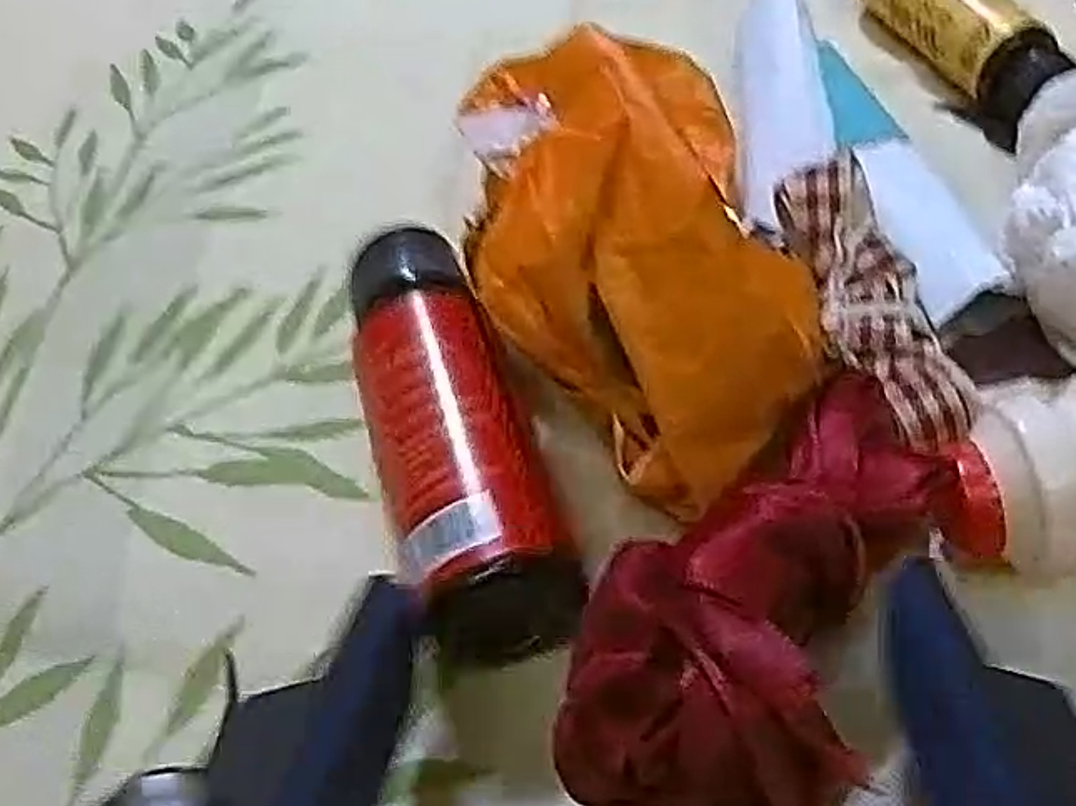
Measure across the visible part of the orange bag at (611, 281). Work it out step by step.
Physical span ≈ 3.6 cm
Edge pixels: (504, 336), (738, 218)
Apparent span = √((738 - 504)² + (336 - 218)²) = 262 px
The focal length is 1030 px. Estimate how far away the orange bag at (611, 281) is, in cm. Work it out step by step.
Depth = focal length · physical span / apparent span = 1030 · 3.6 / 262 = 14.2 cm
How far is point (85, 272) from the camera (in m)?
0.186
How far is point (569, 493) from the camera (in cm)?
15.2
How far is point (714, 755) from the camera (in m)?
0.101
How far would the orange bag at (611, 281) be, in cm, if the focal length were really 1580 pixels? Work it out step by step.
Depth = focal length · physical span / apparent span = 1580 · 3.6 / 262 = 21.7 cm
